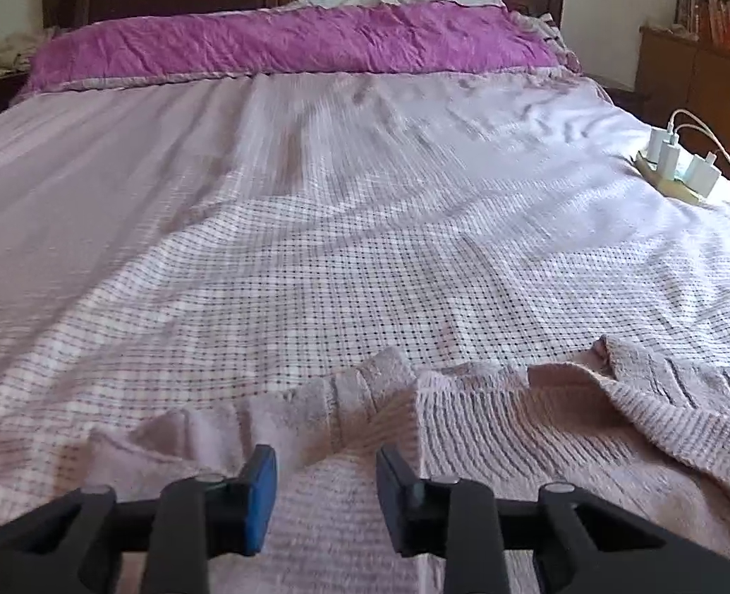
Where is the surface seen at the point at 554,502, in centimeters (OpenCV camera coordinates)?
(3.6, 3.8, 8.8)

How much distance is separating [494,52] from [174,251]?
148.3 centimetres

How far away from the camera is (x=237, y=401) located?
26.4 centimetres

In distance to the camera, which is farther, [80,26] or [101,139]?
[80,26]

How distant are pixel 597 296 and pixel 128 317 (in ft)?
1.196

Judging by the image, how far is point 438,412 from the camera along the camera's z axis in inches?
10.52

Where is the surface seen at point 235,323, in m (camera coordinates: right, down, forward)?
(-0.086, 0.017, 0.341)

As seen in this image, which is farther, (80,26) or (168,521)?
(80,26)

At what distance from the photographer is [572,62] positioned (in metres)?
1.702

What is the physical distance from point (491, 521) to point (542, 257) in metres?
0.399

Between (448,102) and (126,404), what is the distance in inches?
39.71

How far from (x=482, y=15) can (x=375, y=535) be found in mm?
1907

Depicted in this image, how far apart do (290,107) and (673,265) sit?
0.736 metres

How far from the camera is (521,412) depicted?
27.2 cm

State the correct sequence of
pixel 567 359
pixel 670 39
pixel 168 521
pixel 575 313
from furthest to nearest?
pixel 670 39
pixel 575 313
pixel 567 359
pixel 168 521

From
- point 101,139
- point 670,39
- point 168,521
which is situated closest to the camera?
point 168,521

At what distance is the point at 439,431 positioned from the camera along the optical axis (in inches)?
10.20

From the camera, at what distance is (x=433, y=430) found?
0.259 metres

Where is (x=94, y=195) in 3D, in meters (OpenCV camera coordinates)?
(-0.314, -0.124, 0.550)

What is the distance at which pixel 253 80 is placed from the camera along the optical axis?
121.4cm

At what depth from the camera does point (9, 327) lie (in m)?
0.313

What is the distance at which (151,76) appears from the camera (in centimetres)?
120.5

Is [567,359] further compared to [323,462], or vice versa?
[567,359]
